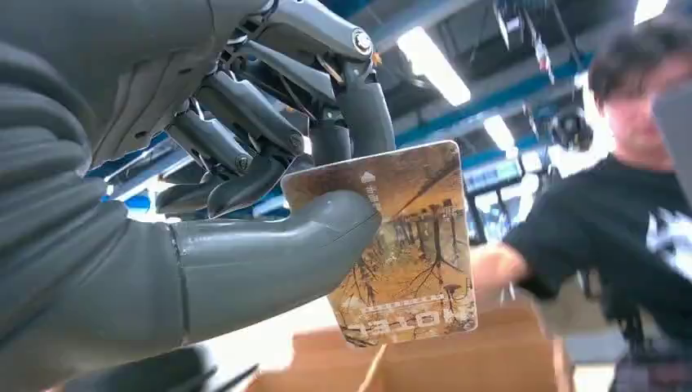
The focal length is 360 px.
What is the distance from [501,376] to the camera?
0.550 ft

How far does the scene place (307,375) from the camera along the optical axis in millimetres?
223

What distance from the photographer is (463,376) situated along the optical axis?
0.177m

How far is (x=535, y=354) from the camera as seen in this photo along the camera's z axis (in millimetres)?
159

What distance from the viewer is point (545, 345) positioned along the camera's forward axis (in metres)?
0.158

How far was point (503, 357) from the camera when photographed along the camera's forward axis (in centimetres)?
16.6
